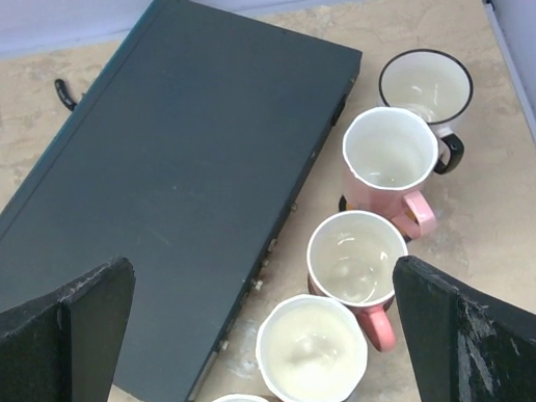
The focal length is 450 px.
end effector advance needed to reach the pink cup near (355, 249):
15.6 cm
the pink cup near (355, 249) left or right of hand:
right
